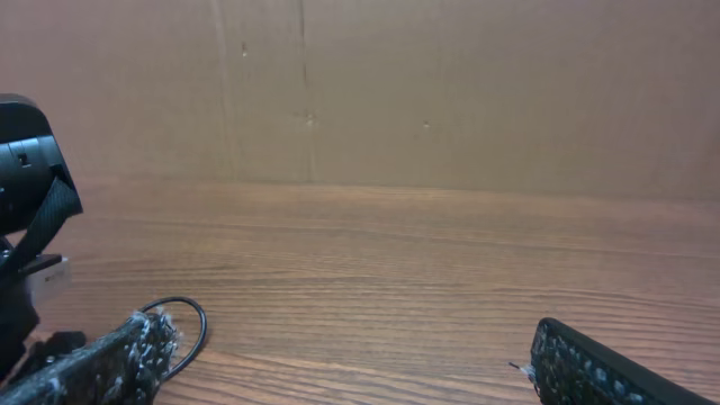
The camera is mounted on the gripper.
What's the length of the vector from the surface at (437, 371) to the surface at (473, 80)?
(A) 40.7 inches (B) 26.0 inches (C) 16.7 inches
(C) 16.7 inches
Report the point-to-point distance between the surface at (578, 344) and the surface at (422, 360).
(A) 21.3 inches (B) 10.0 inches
(B) 10.0 inches
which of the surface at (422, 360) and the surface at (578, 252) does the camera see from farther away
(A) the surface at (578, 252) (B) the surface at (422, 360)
(A) the surface at (578, 252)
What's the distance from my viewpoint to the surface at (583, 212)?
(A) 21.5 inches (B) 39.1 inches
(A) 21.5 inches
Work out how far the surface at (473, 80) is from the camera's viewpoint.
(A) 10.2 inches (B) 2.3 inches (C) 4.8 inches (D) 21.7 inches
(D) 21.7 inches
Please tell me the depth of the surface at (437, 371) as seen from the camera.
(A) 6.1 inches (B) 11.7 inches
(B) 11.7 inches
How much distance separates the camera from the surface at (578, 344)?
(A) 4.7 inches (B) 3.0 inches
(B) 3.0 inches
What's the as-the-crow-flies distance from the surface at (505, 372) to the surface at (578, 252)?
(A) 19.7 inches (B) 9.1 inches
(B) 9.1 inches
